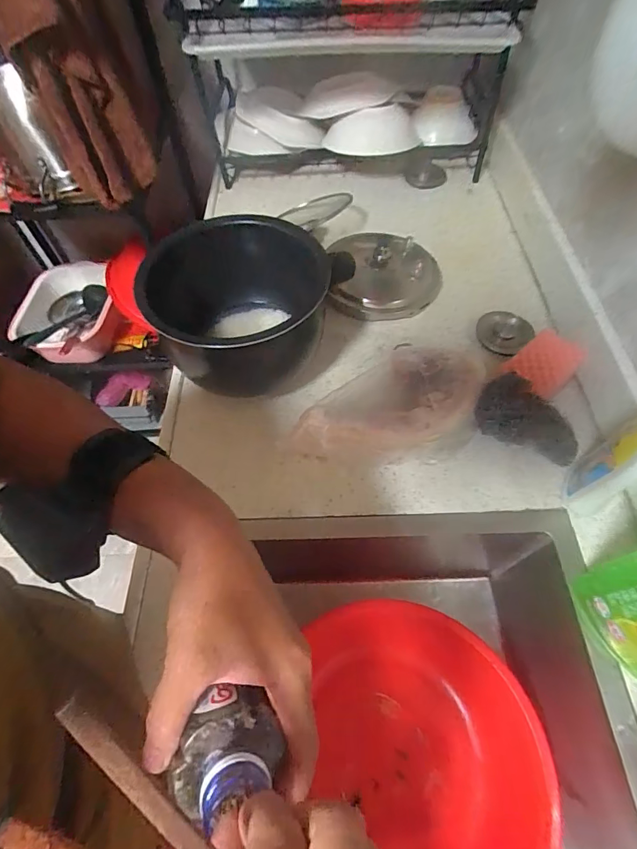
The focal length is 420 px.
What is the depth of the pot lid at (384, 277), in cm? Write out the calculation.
Endpoints: (330, 291), (440, 290)
Real size ≈ 18.5 cm
Size in pixels = sqrt((440 - 330)^2 + (291 - 290)^2) = 110 px
Depth = focal length * real size / size in pixels = 420 * 18.5 / 110 = 70.6 cm
